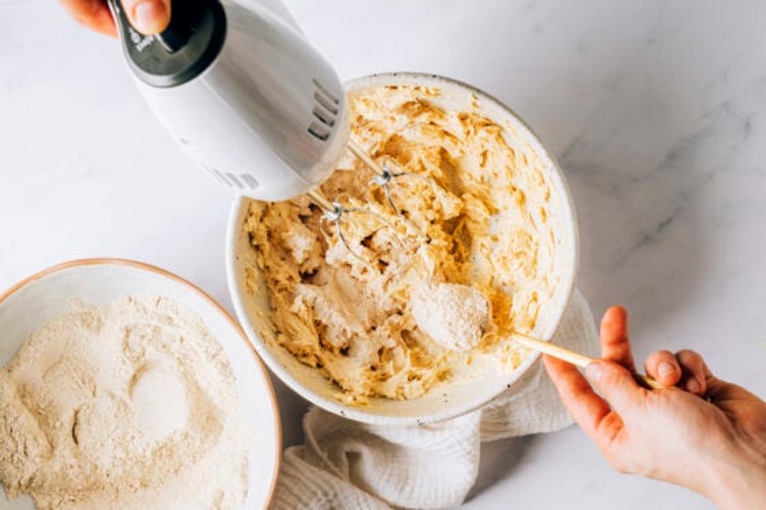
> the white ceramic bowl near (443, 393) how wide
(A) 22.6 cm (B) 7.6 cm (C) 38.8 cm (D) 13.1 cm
A
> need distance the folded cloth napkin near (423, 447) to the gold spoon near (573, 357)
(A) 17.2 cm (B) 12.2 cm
A
